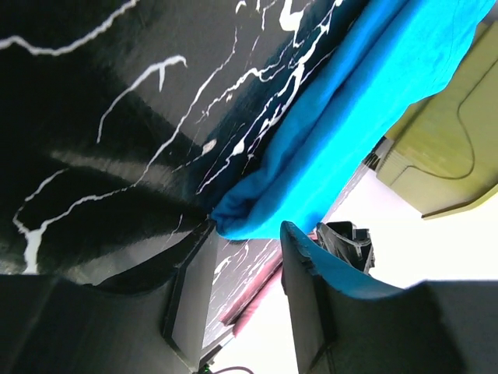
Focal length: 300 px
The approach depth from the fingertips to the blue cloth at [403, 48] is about 2.5 in.
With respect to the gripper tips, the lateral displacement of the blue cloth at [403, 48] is 3.0 in to the right.
